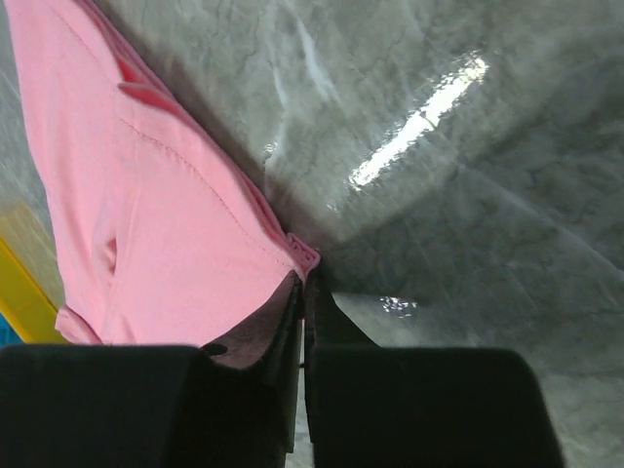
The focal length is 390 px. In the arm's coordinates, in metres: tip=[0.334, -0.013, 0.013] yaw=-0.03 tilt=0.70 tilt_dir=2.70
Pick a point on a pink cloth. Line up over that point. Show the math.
Pink cloth: at (174, 248)
Where the gripper would land: (310, 276)
Offset right in the picture ≈ -0.086 m
Offset up in the picture ≈ -0.022 m, after correcting for the viewing angle (in raw pixels, the point is above the landing spot)
Picture right, in the arm's axes = (cos(yaw), sin(yaw)) = (cos(-0.03), sin(-0.03)) = (1.000, -0.030)
Picture up, in the arm's axes = (-sin(yaw), cos(yaw)) = (0.030, 1.000)
Move = offset right × picture right + offset up × picture up = -0.086 × (1.000, -0.030) + (-0.022) × (0.030, 1.000) = (-0.087, -0.019) m
Target = tip + move = (0.334, -0.013) + (-0.087, -0.019) = (0.247, -0.032) m
Length of the move = √((-0.087)² + (-0.019)²) = 0.089 m
Lined up already (within 0.02 m)? 0.089 ≥ 0.02, so no
